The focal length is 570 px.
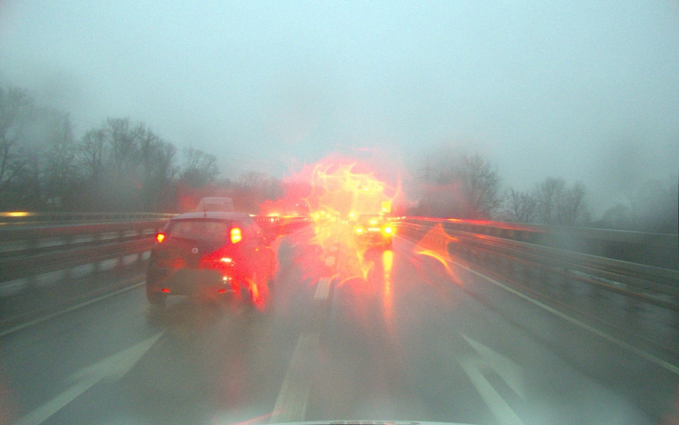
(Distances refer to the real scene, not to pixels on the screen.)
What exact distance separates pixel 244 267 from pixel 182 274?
31.8 inches

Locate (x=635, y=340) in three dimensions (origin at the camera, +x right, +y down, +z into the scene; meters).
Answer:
(3.48, 1.50, 6.84)

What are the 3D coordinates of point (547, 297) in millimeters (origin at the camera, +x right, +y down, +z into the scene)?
(3628, 1506, 10243)

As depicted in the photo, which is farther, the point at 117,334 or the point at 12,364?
the point at 117,334

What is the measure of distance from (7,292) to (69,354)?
418cm

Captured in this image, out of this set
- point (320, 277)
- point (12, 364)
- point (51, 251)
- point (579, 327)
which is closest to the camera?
point (12, 364)

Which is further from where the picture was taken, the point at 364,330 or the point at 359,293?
the point at 359,293

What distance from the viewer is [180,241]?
24.8 feet

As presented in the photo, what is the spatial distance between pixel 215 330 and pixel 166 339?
611 millimetres

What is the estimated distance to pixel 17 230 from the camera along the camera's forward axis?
911 cm

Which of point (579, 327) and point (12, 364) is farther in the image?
point (579, 327)

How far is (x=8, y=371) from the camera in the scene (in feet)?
17.7

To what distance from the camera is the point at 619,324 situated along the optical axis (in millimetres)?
7690

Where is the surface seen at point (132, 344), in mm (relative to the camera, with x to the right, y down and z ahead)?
(-2681, 1618, 7195)

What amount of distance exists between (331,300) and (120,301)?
363 centimetres

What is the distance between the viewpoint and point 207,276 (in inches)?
295

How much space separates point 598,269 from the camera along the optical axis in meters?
9.28

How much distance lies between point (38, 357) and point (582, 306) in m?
7.60

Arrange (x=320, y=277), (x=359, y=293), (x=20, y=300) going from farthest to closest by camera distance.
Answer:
1. (x=320, y=277)
2. (x=359, y=293)
3. (x=20, y=300)

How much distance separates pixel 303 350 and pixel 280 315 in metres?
1.46

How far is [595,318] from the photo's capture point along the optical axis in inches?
320

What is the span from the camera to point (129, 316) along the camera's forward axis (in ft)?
24.4

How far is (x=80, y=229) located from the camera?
11.3 metres
